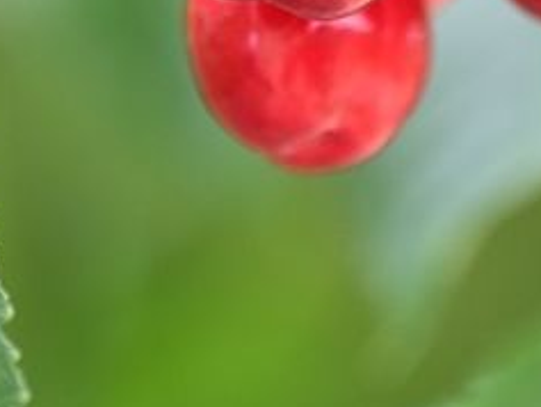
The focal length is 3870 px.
The object referred to as the out-of-focus red cherry at (311, 74) is roughly 2.0 cm long.
The camera is separated from the out-of-focus red cherry at (311, 74) by 32.6 cm.
